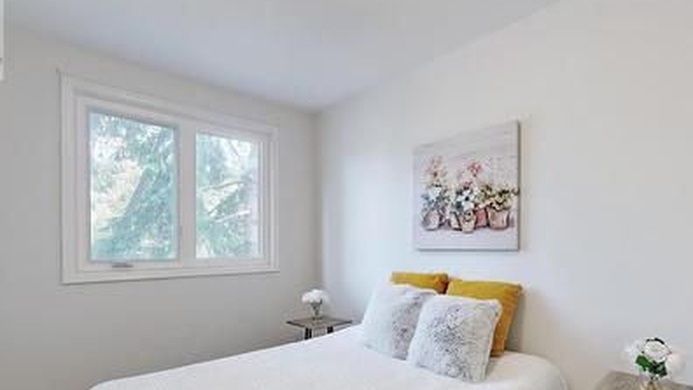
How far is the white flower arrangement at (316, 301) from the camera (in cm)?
321.0
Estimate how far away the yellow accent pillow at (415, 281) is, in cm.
265.1
